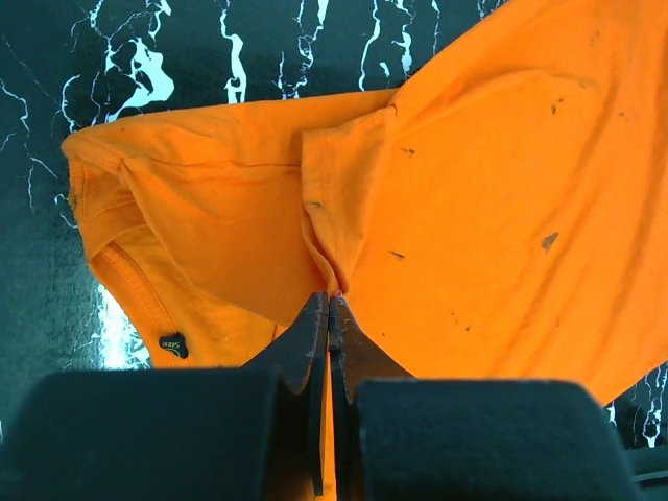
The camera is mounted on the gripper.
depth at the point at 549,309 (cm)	37
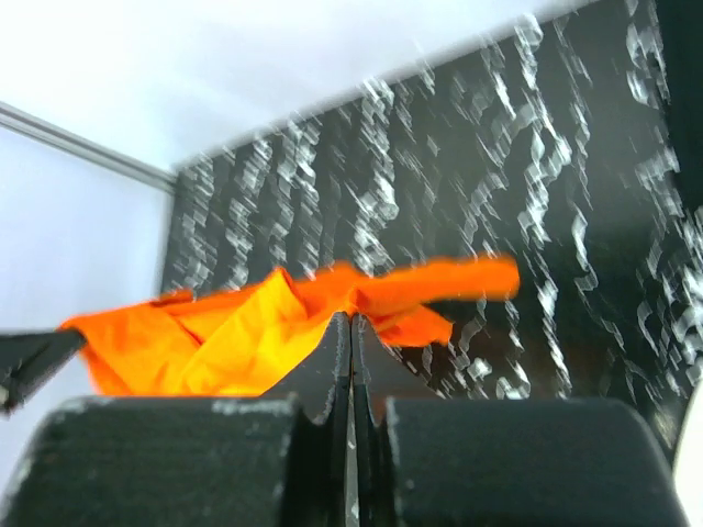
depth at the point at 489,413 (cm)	3
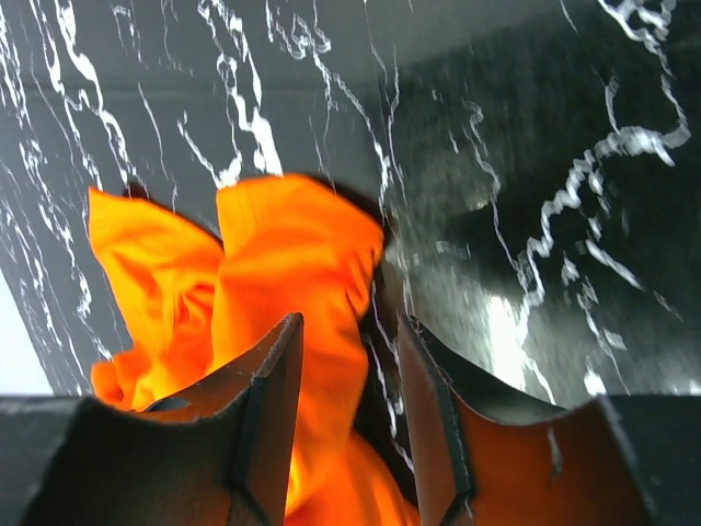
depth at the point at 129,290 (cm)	30
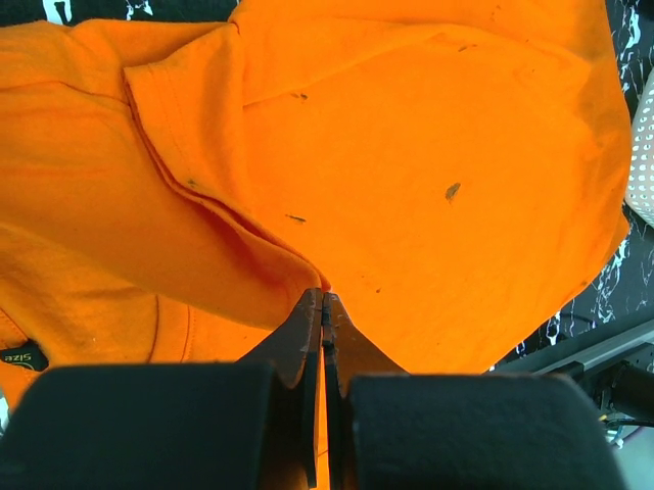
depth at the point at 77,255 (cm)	21
